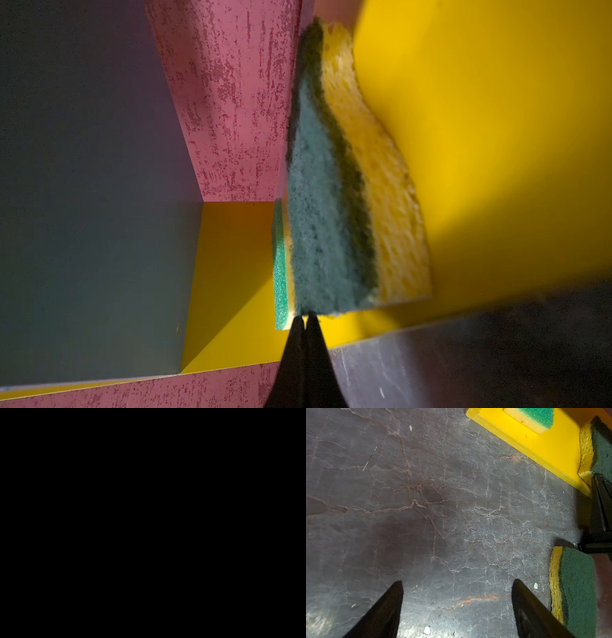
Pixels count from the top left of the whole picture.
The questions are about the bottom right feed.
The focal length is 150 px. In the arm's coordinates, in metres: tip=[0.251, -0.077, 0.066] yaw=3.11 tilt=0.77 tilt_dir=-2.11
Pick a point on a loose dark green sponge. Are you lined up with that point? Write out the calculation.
Loose dark green sponge: at (577, 589)
Spot straight below the gripper: (432, 568)
Gap right in the image ~ 0.185 m
Gap up in the image ~ -0.037 m
Image right, in the arm's axes = (cos(yaw), sin(yaw)) = (cos(3.11), sin(3.11)) = (-1.000, 0.032)
Image up, in the arm's axes = (-sin(yaw), cos(yaw)) = (-0.032, -1.000)
Move = gap right * image right + gap up * image up = 0.185 * (-1.000, 0.032) + (-0.037) * (-0.032, -1.000) = (-0.184, 0.043) m
Target = tip + move = (0.251, -0.077) + (-0.184, 0.043) = (0.067, -0.034) m
Length of the move = sqrt((-0.184)**2 + 0.043**2) = 0.189 m
Lined up (within 0.02 m)? 0.189 >= 0.02, so no
